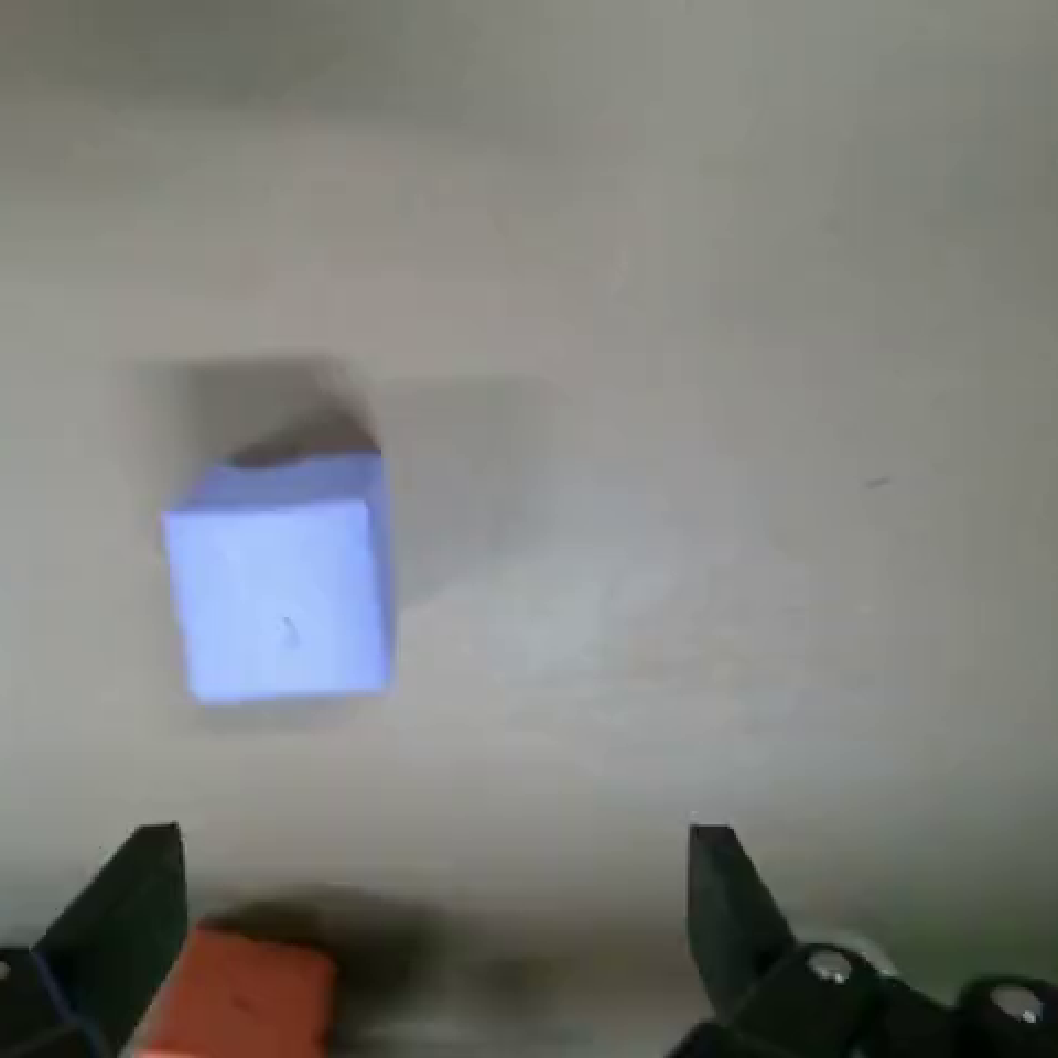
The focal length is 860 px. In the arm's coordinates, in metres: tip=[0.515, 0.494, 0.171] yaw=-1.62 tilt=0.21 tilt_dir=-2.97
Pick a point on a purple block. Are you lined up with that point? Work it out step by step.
Purple block: pixel (278, 549)
Going straight down, the gripper lands at: (445, 539)
Error right in the image ≈ -0.044 m
Error up in the image ≈ 0.024 m
Image right, in the arm's axes = (cos(yaw), sin(yaw)) = (cos(-1.62), sin(-1.62)) = (-0.049, -0.999)
Image up, in the arm's axes = (-sin(yaw), cos(yaw)) = (0.999, -0.049)
Move = error right * image right + error up * image up = -0.044 * (-0.049, -0.999) + 0.024 * (0.999, -0.049) = (0.026, 0.043) m
New position = tip + move = (0.515, 0.494) + (0.026, 0.043) = (0.541, 0.537) m
Distance to move = sqrt(0.026^2 + 0.043^2) = 0.050 m
Lined up (within 0.02 m)? 0.050 >= 0.02, so no
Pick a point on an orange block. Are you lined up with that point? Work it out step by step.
Orange block: pixel (245, 997)
Going straight down, the gripper lands at: (445, 539)
Error right in the image ≈ -0.083 m
Error up in the image ≈ -0.171 m
Image right, in the arm's axes = (cos(yaw), sin(yaw)) = (cos(-1.62), sin(-1.62)) = (-0.049, -0.999)
Image up, in the arm's axes = (-sin(yaw), cos(yaw)) = (0.999, -0.049)
Move = error right * image right + error up * image up = -0.083 * (-0.049, -0.999) + (-0.171) * (0.999, -0.049) = (-0.167, 0.091) m
New position = tip + move = (0.515, 0.494) + (-0.167, 0.091) = (0.348, 0.585) m
Distance to move = sqrt((-0.167)^2 + 0.091^2) = 0.190 m
Lined up (within 0.02 m)? 0.190 >= 0.02, so no
